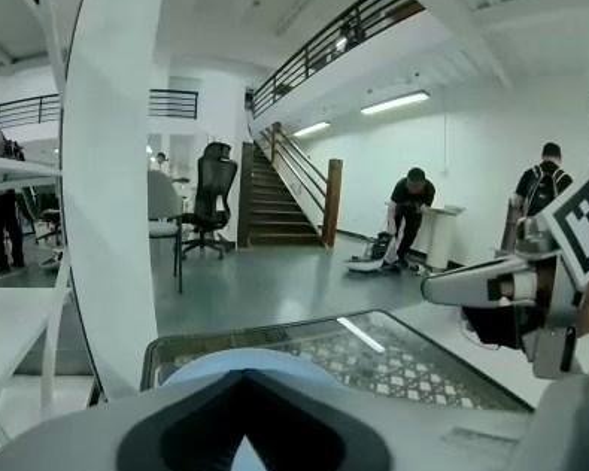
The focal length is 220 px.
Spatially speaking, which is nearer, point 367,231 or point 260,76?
point 367,231

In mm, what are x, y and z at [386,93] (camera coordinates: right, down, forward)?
(1644, -2405, 3580)

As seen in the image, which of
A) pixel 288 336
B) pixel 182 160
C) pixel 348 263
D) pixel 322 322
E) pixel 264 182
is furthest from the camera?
pixel 182 160

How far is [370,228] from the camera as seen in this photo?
4.42 metres

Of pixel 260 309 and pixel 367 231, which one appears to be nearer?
pixel 260 309

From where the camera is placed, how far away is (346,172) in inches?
192.69

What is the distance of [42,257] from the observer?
1.42m

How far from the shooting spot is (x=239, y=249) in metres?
2.69

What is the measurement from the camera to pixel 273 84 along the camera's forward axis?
532.2cm

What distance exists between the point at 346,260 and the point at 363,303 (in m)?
1.21

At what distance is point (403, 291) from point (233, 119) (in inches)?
101.12

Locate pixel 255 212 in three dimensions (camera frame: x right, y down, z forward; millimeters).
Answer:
(-589, -367, 3462)

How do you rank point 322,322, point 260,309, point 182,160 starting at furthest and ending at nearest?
point 182,160 > point 260,309 > point 322,322

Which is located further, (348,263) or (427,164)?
(427,164)

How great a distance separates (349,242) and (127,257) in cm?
381.0

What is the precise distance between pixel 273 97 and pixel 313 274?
192.37 inches

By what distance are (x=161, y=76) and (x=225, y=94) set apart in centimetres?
465.0

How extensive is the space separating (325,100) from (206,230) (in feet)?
10.20

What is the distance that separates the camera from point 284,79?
5.13 metres

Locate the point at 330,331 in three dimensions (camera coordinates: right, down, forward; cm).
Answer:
(9.2, 22.6, 51.6)

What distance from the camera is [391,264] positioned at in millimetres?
2599

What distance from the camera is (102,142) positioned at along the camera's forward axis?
441mm

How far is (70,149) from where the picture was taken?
39.0 centimetres
